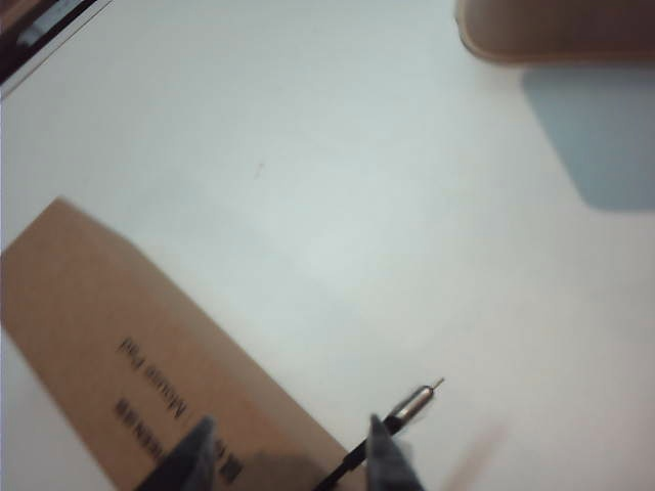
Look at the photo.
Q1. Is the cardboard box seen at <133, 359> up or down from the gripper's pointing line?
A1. Shift down.

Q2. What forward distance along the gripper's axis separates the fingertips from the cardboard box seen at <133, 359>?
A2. It's 10.3 centimeters.

